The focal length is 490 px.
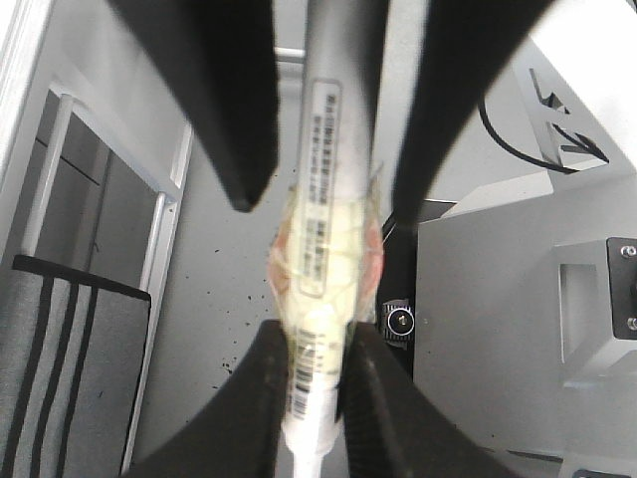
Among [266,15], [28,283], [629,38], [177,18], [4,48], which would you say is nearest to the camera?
[177,18]

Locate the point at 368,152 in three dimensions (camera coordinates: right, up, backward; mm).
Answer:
(10, 13, -99)

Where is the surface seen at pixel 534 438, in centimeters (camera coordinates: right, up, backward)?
(24.2, -24.6, -55.5)

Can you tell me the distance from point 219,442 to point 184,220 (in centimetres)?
109.2

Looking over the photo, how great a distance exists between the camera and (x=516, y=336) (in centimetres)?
60.7

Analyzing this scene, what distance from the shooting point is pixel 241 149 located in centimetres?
9.4

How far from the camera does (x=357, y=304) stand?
0.112m

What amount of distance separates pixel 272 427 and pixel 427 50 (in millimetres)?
60

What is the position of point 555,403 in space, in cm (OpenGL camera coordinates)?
(25.2, -19.6, -52.6)

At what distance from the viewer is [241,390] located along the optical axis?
8.2cm

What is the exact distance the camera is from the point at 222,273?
109.0cm

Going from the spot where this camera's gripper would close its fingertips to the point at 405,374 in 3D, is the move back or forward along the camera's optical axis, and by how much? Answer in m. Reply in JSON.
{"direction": "back", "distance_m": 0.027}

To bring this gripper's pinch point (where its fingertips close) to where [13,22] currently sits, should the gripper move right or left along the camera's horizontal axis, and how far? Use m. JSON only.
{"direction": "left", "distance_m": 0.177}

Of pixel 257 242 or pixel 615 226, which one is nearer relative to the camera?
pixel 615 226

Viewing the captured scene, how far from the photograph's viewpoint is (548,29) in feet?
1.443

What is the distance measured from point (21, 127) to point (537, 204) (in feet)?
1.766

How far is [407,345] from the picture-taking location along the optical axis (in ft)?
2.941

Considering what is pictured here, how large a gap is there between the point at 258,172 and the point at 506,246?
608mm

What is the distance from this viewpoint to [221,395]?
8.0 cm

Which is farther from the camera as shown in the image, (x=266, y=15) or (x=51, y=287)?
(x=51, y=287)

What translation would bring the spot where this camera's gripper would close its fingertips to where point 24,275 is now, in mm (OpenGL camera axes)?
(-219, -9, -253)

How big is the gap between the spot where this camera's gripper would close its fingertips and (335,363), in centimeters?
0.7

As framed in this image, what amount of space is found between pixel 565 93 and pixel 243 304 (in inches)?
31.23

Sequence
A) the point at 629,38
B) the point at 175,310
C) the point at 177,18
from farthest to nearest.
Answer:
1. the point at 175,310
2. the point at 629,38
3. the point at 177,18

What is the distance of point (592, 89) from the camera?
444 mm

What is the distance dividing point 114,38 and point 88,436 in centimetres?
39.0

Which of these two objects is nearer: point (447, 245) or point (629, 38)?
point (629, 38)
